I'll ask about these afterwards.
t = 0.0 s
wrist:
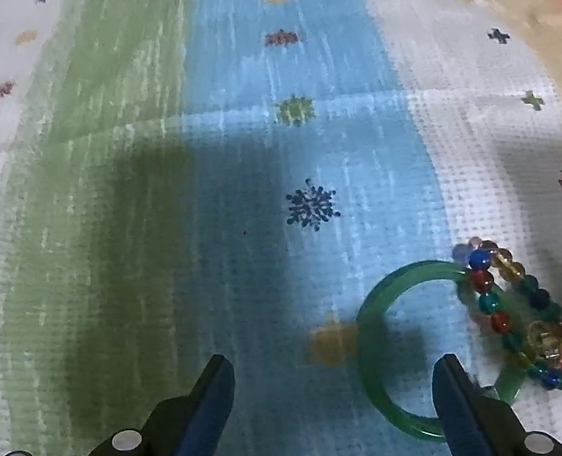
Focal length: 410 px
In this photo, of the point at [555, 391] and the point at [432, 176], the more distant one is the point at [432, 176].
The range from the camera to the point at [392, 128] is 191 mm.
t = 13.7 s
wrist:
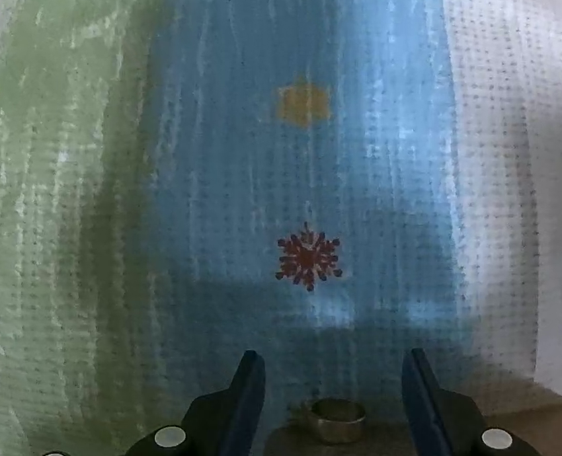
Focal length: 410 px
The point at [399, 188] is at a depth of 138 mm.
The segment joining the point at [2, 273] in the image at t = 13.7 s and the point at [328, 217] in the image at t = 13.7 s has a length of 131 mm.
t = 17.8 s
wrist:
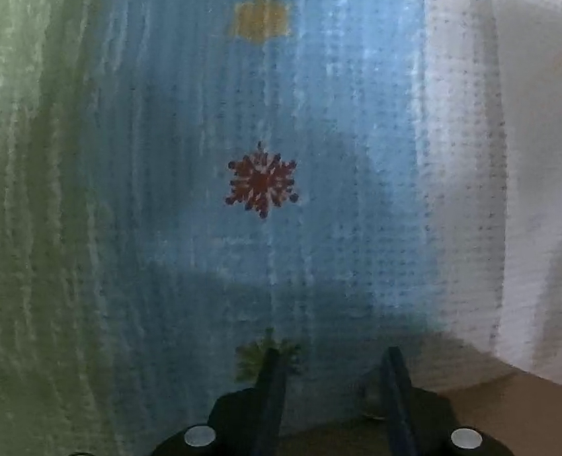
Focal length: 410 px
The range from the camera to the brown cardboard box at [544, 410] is 105 mm.
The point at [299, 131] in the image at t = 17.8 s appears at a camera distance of 126 mm.
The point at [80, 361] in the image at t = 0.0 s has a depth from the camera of 142 mm.
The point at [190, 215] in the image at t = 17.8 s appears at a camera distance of 123 mm.
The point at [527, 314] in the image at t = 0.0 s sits 150 mm from the camera.
